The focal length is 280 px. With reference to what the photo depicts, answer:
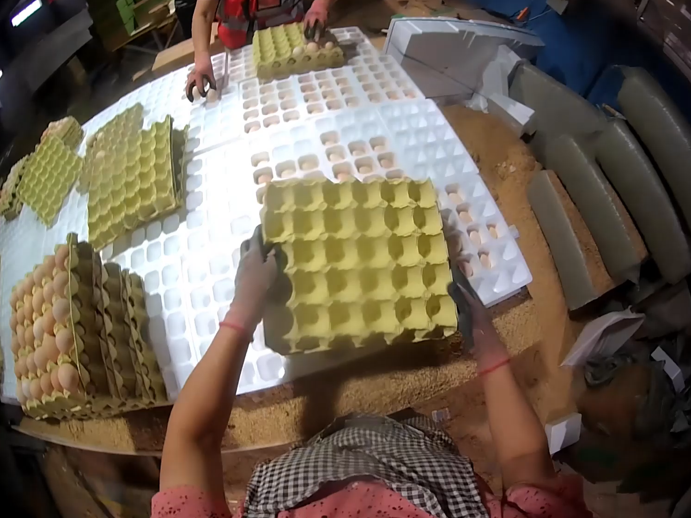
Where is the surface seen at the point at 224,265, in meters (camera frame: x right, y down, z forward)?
(-0.252, 0.016, 0.554)

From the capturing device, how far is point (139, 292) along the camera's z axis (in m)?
0.51

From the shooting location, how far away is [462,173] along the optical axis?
0.63m

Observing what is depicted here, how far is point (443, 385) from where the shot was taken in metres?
0.54

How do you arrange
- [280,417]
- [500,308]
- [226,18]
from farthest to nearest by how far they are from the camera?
[226,18] > [500,308] > [280,417]

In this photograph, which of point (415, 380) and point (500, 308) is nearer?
point (415, 380)

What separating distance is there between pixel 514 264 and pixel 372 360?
37.8cm

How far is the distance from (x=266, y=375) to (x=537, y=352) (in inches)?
55.32

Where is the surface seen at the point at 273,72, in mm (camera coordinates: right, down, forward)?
(-246, -601, 760)

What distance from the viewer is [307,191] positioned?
46.6cm

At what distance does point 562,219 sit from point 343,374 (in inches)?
50.70

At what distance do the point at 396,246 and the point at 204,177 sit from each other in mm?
513

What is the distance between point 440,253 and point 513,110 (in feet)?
4.77

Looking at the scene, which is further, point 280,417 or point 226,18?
point 226,18

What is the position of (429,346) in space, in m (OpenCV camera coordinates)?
(0.169, 0.181, 0.544)

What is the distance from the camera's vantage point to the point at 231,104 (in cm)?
74.0

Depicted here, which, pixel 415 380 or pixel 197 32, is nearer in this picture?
pixel 415 380

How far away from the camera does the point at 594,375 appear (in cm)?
102.5

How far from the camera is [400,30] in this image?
1.03 meters

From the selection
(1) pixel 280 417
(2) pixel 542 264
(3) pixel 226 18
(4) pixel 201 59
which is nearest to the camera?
(1) pixel 280 417

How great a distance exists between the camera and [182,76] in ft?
2.71

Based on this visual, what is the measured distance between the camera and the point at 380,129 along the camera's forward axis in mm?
691

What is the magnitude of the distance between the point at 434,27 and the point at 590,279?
147.4 centimetres
